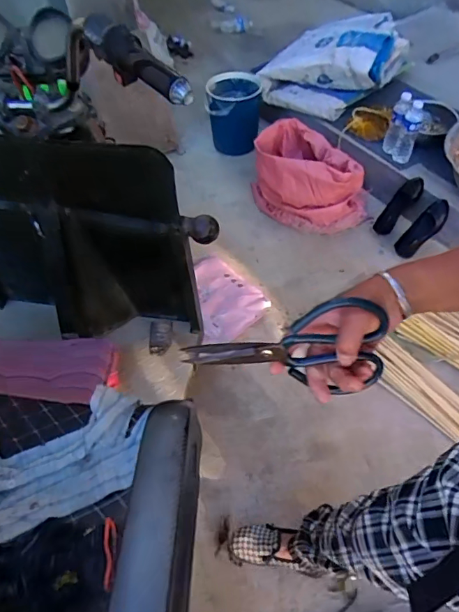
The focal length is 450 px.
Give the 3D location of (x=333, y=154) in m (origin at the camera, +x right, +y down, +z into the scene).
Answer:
(0.381, -0.558, 1.674)

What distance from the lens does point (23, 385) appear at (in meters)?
0.907

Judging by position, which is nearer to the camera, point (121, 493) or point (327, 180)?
point (121, 493)

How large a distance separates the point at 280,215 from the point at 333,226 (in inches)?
7.78

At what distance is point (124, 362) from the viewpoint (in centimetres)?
111.2

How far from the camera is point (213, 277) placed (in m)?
1.597

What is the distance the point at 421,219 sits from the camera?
1559 mm

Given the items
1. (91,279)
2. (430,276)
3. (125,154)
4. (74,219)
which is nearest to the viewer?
(430,276)

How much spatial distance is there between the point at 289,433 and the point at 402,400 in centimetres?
32.9

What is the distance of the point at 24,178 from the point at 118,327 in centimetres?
46.8

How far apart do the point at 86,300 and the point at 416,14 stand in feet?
7.779

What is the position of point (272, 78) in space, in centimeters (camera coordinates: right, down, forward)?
(18.3, -96.9, 193.6)

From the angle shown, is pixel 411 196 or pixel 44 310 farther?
pixel 411 196

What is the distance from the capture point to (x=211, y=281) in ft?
5.216

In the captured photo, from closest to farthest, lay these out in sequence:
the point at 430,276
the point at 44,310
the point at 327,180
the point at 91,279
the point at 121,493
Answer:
the point at 430,276
the point at 121,493
the point at 91,279
the point at 44,310
the point at 327,180

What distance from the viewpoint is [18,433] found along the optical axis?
2.112 feet

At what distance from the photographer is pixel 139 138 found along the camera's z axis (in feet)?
6.669

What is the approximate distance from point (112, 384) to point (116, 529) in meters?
0.606

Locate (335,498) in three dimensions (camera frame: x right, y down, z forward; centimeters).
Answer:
(26.3, 47.9, 113.3)

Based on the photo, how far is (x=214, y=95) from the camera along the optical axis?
1.898 metres

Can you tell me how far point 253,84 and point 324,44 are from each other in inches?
13.52

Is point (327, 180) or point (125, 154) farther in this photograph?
point (327, 180)

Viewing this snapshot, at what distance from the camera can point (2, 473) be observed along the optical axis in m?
0.595
